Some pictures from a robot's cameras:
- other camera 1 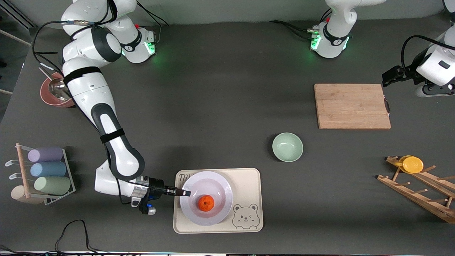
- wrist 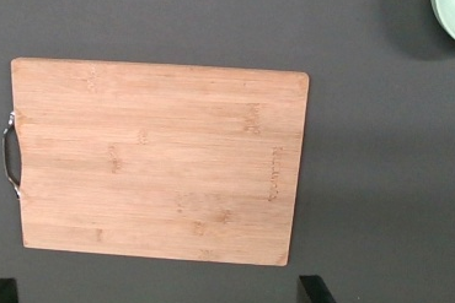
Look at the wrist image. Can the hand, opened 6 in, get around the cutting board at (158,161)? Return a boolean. False
